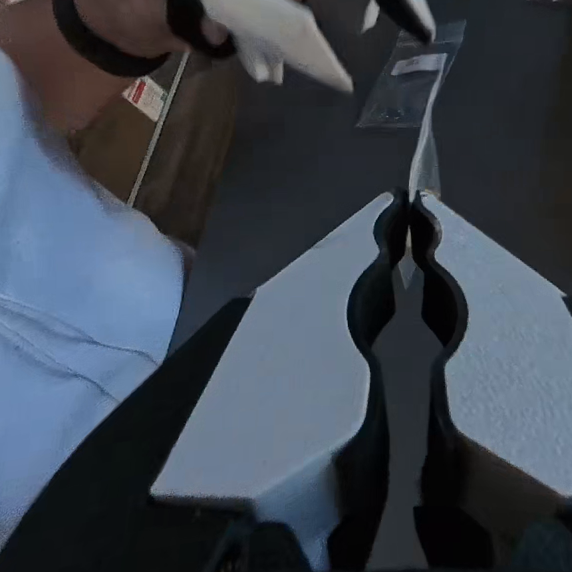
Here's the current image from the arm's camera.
### When you look at this picture and think about how far things are from the camera, which would you say is nearer, the surface at 547,157 or the surface at 7,445?
The surface at 547,157

### I'd like the distance from the camera to the surface at 146,475. Answer in cm.
~7.5cm

### I need to know: is the surface at 558,410 over 14cm from the camera? Write 1 for yes and 0 for no.
0

### I want to know how far the surface at 297,249 is from the camera. Answer in cm.
~24.2cm

